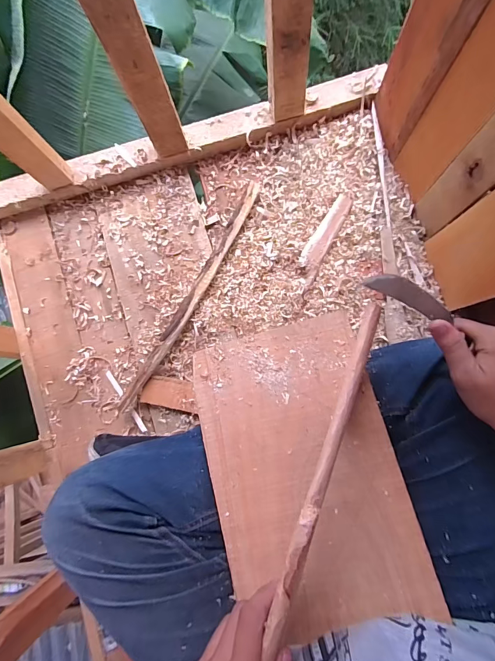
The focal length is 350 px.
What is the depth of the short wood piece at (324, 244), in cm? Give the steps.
Edge pixels: (350, 197), (302, 290)
Actual size ~ 17.4 cm
Apparent size = sqrt((350 - 302)**2 + (290 - 197)**2) = 105 px
Depth = focal length * actual size / apparent size = 350 * 17.4 / 105 = 58.0 cm
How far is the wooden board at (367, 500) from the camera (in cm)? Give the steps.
Edge pixels: (270, 328), (346, 625)
Actual size ~ 33.5 cm
Apparent size = sqrt((346 - 270)**2 + (625 - 328)**2) = 307 px
Depth = focal length * actual size / apparent size = 350 * 33.5 / 307 = 38.2 cm
